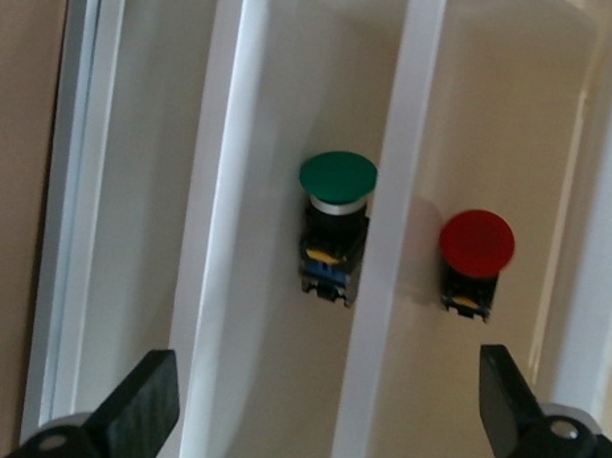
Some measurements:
**Question:** To wedge a folded napkin into the gap between the green-capped button at (335, 176) and the red cap at (475, 242), which side of the red cap at (475, 242) should it go against, from the camera's view: right or left?
**Answer:** Left.

**Question:** If someone pokes the right side of the green-capped button at (335, 176) from the camera's perspective, does it slide farther or closer with respect to the red cap at (475, 242)?
**Answer:** Farther.

